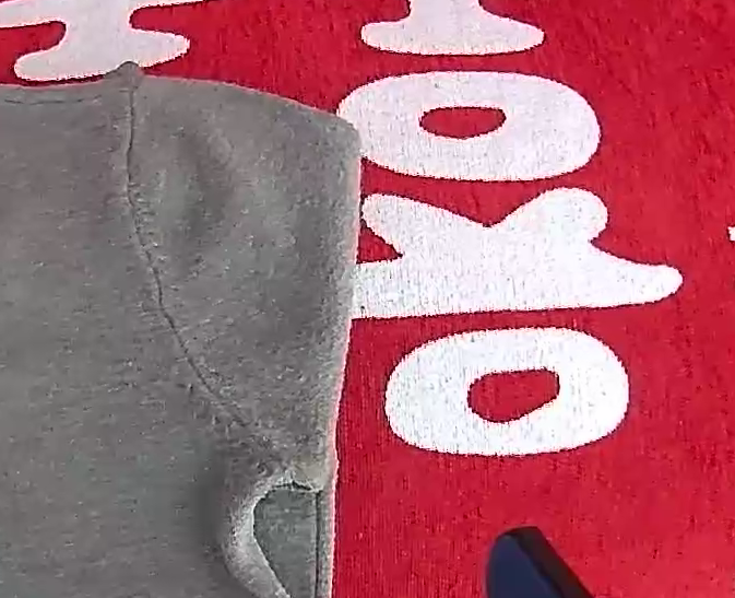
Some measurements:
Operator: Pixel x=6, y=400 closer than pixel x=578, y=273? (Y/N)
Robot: Y
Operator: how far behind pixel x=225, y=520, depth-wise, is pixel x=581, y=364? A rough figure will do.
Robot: Pixel x=581, y=364 is 8 cm farther back.
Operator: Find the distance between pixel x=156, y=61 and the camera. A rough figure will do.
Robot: Approximately 34 cm.
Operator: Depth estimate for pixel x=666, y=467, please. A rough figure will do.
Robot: Roughly 32 cm from the viewpoint.
